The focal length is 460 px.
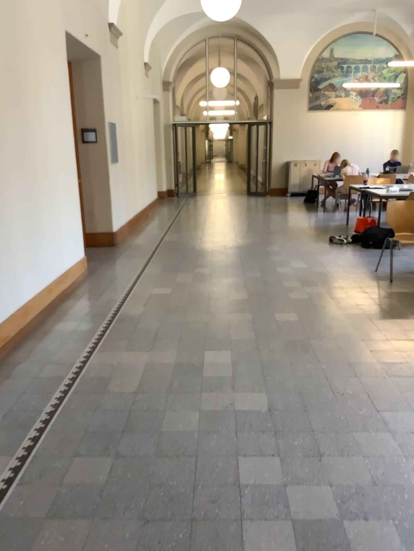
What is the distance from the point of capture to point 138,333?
375 centimetres

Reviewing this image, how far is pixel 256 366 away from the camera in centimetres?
317

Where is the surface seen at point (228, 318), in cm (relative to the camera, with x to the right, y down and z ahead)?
(20, 43, 403)

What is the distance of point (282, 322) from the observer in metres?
3.92

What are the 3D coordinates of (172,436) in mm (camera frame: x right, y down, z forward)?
(-174, 870, 2402)

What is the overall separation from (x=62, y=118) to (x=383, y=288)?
3.73 m

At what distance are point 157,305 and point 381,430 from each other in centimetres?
243

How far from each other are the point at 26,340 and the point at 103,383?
1.07 m

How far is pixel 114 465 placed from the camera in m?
2.19

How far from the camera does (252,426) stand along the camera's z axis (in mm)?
2486

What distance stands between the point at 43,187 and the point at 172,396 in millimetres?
2456

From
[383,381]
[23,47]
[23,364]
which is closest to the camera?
[383,381]

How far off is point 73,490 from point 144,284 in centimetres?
307

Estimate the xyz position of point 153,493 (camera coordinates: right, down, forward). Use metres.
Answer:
(-0.23, 0.97, 2.01)

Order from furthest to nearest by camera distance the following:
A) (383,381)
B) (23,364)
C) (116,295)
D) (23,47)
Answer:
(116,295) > (23,47) > (23,364) > (383,381)

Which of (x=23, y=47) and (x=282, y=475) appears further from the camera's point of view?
(x=23, y=47)

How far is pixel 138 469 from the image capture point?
2.16m

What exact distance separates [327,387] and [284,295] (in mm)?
1827

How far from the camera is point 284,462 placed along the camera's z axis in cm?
219

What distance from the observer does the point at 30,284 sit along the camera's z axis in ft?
12.9

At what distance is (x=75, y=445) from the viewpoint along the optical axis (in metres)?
2.34

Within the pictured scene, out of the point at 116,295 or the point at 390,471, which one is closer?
the point at 390,471

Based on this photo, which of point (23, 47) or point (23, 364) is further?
point (23, 47)
